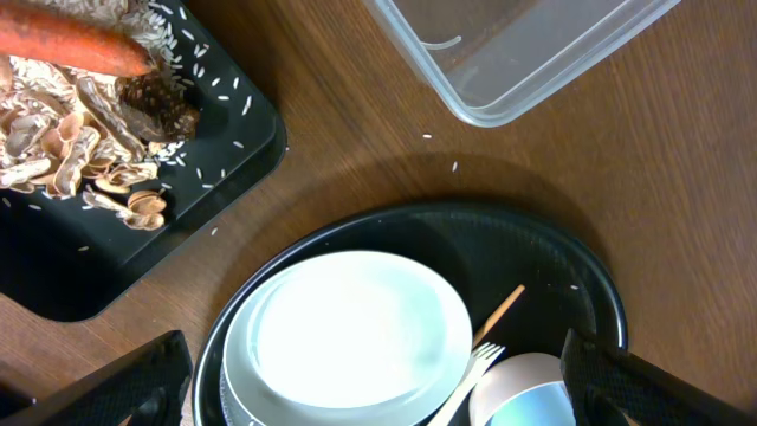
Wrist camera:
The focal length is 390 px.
Measured at the fingertips, my distance to the carrot at 71,46 is 20.3 cm.
